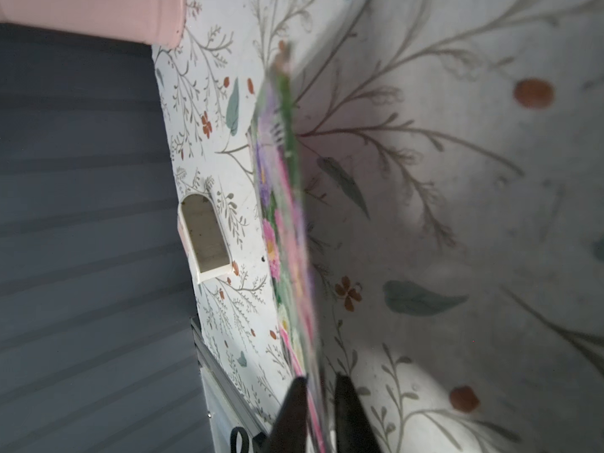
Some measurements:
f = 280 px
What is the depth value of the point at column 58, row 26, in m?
0.198 m.
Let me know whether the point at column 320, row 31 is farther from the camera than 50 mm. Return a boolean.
True
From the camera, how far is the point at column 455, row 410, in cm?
8.7 cm.
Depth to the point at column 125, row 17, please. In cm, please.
20.1 cm.
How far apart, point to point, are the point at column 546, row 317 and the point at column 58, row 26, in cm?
29.1 cm.
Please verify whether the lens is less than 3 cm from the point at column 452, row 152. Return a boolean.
False
